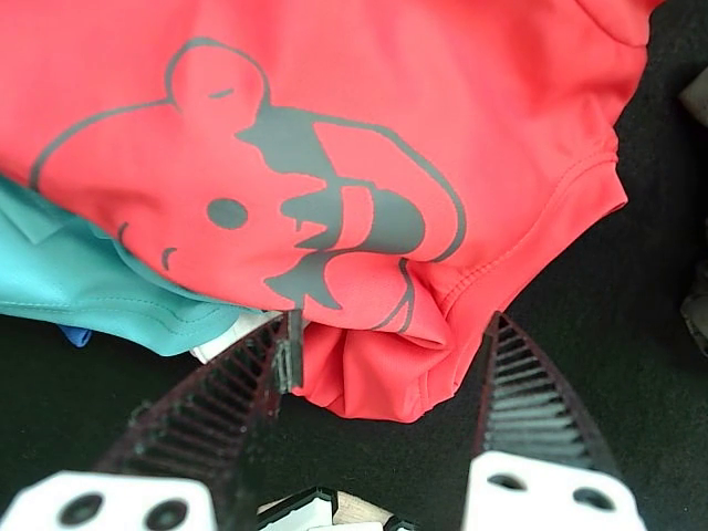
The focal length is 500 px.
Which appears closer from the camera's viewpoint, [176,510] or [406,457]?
[176,510]

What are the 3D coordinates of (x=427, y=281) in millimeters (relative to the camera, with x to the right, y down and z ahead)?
(37, 10, 217)

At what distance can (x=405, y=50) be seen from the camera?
16.1 cm

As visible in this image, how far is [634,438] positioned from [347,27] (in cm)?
29.7

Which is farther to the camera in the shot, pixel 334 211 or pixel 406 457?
pixel 406 457

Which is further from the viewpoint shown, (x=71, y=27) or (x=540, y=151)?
(x=540, y=151)

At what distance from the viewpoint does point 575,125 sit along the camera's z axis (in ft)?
0.700

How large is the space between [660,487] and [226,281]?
31.9cm

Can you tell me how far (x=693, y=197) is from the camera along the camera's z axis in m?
0.259

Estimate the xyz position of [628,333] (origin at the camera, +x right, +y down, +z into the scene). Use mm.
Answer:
(161, 42, 284)

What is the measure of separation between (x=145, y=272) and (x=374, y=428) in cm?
17.5

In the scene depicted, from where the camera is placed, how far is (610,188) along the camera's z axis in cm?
21.4

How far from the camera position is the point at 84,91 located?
0.435 feet

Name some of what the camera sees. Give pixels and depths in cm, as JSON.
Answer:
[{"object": "teal shirt", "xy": [77, 277], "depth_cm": 19.9}, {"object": "red shirt", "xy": [365, 133], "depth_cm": 15.6}]

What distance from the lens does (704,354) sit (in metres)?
0.290

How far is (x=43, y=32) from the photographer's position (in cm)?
13.0

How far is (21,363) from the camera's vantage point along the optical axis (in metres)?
0.258

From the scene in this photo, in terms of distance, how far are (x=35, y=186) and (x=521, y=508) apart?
0.138 metres
